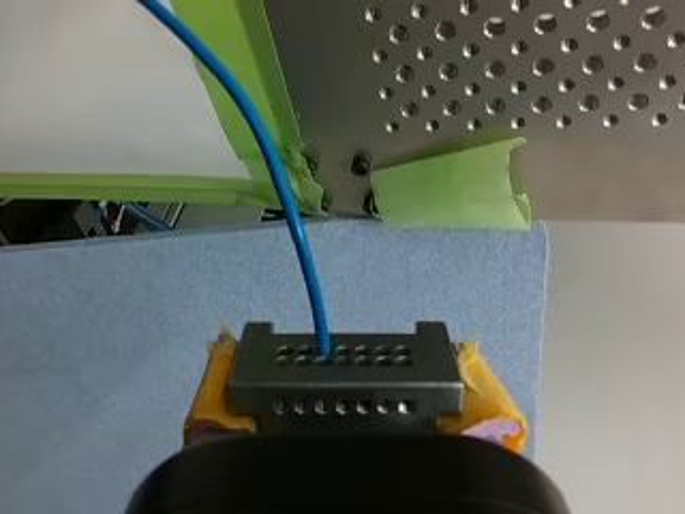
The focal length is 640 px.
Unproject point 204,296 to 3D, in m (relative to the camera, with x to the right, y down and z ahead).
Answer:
(-0.094, 0.027, 0.435)

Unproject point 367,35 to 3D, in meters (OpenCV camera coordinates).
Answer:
(0.011, -0.098, 0.289)

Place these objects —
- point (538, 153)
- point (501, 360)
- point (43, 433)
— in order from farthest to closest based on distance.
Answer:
point (43, 433)
point (501, 360)
point (538, 153)

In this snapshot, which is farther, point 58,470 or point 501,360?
point 58,470

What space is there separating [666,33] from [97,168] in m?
0.324

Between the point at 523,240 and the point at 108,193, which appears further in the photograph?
the point at 108,193

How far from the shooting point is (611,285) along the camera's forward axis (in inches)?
26.90

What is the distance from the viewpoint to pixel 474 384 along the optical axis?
0.117 metres

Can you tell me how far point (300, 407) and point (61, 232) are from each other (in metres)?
0.829

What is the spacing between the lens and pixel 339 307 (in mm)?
438

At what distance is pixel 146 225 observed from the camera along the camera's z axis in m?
0.995

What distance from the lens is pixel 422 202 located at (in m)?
0.349

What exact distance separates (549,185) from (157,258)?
0.241 metres

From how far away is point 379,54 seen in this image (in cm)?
29.8

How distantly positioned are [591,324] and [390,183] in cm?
47.2

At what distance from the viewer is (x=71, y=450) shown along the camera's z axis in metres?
0.587

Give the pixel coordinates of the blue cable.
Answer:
[302, 243]

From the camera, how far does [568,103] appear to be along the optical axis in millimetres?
296
